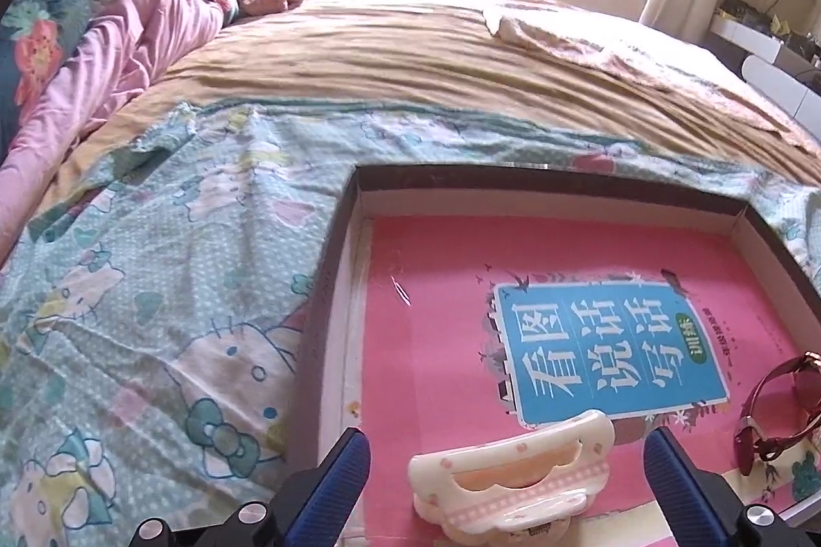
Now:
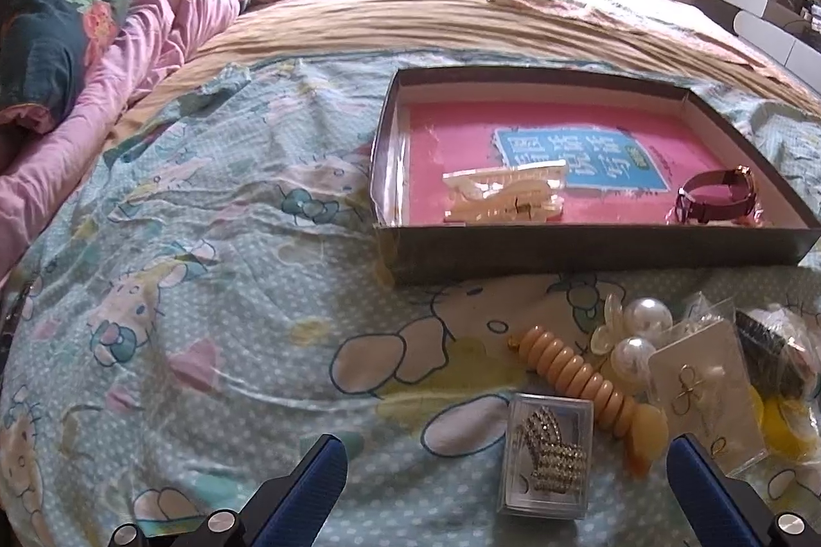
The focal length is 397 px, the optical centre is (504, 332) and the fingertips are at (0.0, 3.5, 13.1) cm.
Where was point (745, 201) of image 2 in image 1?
[818, 419]
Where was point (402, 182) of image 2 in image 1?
[350, 404]
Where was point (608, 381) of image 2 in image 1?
out of view
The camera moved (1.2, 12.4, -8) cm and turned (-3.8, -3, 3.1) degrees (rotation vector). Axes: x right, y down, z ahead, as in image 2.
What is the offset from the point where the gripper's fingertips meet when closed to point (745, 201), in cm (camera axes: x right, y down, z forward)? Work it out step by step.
Same point in image 1: (818, 419)
Lens distortion: too large to triangulate
Depth ~ 24.1 cm
Right of the camera ~ 17.7 cm
Down from the camera ~ -9.7 cm
From the fingertips = (right, down, depth) - fingertips = (17.7, -9.7, 24.1) - (0.0, 3.5, 13.1) = (17.7, -13.2, 11.0) cm
Between the fingers? no
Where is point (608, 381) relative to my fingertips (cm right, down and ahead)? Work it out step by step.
Same point in image 1: out of view, so can't triangulate
Depth ~ 16.0 cm
Right of the camera = (x - centre x) * depth / focal length = (608 - 504) * 16.0 / 397 = 4.2 cm
Down from the camera = (y - centre y) * depth / focal length = (381 - 332) * 16.0 / 397 = 2.0 cm
From the fingertips = (right, down, depth) - fingertips = (4.2, 2.0, 16.0) - (0.0, 3.5, 13.1) = (4.2, -1.5, 2.9) cm
Between the fingers? no
